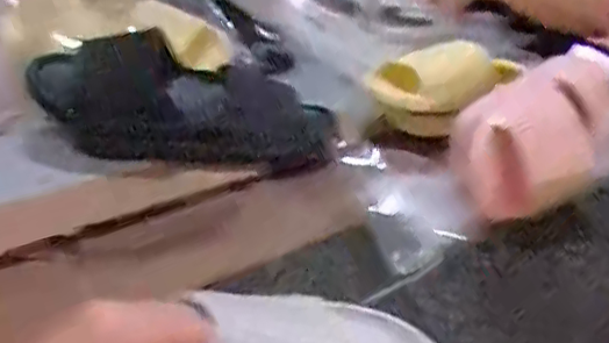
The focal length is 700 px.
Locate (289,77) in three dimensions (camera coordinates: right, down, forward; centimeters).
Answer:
(-1.8, -11.8, 88.1)

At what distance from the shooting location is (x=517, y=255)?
24.32 inches

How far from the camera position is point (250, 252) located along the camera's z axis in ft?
2.181

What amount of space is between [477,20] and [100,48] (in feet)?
2.030

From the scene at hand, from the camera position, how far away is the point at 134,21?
31.81 inches

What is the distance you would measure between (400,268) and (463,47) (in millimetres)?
300

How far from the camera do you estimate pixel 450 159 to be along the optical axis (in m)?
0.670

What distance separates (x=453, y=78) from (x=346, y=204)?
20.6 centimetres

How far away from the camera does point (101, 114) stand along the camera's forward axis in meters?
0.712

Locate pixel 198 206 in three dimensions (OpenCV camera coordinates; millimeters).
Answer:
(-100, 33, 659)

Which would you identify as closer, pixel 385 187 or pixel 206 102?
pixel 385 187

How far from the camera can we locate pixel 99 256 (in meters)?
0.602

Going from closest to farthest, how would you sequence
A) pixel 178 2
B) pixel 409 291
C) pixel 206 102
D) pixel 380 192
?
1. pixel 409 291
2. pixel 380 192
3. pixel 206 102
4. pixel 178 2

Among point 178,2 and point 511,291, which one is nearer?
point 511,291

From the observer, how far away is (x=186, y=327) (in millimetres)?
321

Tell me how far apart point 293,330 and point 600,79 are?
559mm

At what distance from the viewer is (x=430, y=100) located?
2.334ft

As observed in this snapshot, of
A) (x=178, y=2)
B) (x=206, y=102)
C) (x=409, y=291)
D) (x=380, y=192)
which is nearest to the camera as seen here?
(x=409, y=291)

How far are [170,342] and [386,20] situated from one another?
2.535ft

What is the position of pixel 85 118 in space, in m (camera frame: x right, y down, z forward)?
(-0.233, -0.057, 0.740)

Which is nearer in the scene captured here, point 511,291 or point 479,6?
point 511,291

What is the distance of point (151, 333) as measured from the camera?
1.024 feet

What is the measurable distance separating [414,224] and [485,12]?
56.7 centimetres
